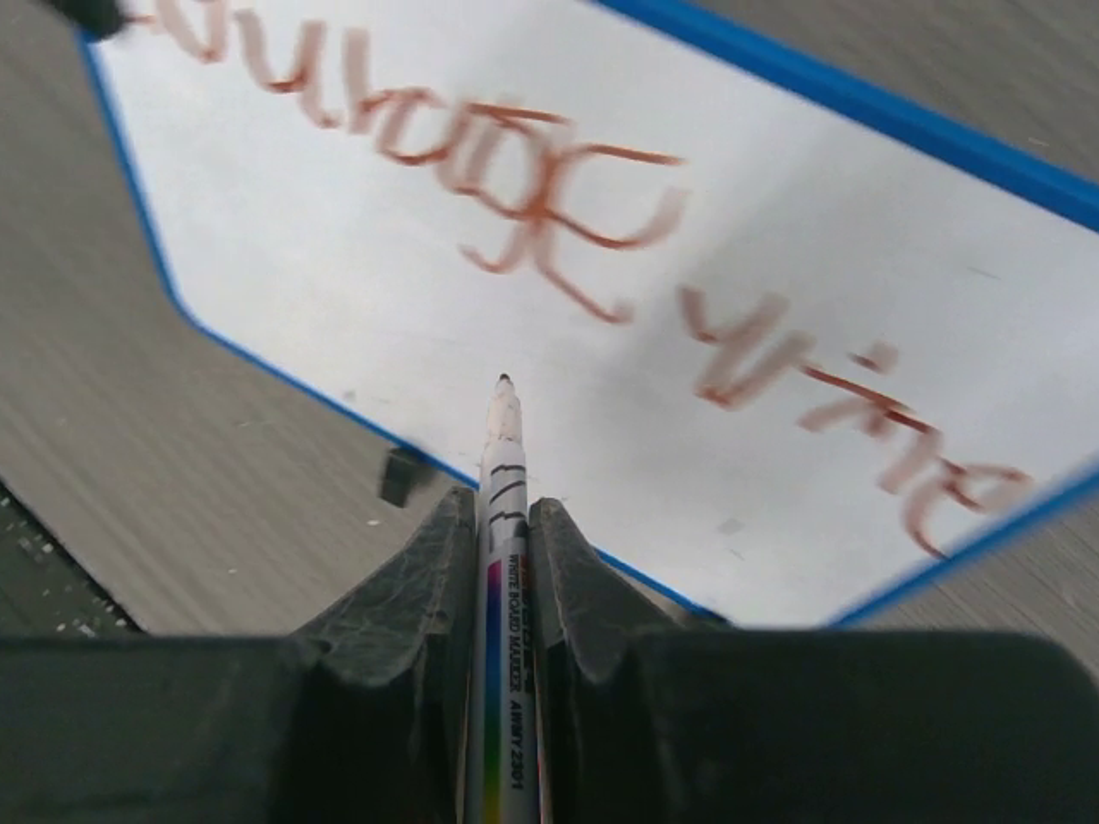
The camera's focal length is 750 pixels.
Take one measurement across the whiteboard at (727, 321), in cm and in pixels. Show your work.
True size ≈ 29.3 cm
Opposite edges: (104, 45), (1091, 483)
Size in pixels = √((1091 − 104)² + (483 − 45)²) = 1080 px
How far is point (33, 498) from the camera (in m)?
0.377
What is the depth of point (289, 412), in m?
0.350
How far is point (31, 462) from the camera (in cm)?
37.5
